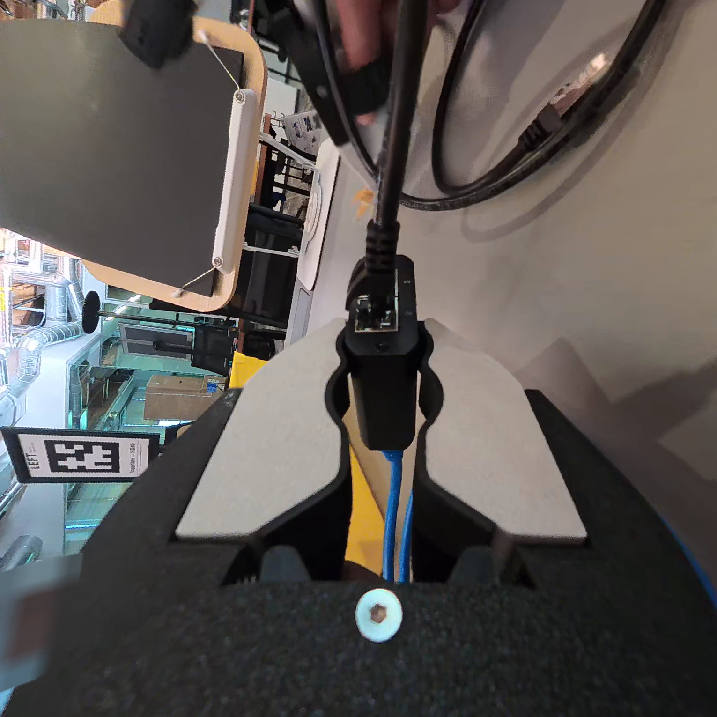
**Give an estimate of the distance between the point at <52, 251> and the point at <319, 459>. I need it in m.**
5.516 meters

**what depth is the point at <319, 459> at
I need it in m.**
0.076 meters

**What distance separates the point at <238, 9> from the camera? I need it in m.**
3.648 meters

**Can you estimate how far the point at <316, 318> is from the point at <27, 58>? I need it in m.**
0.525 meters

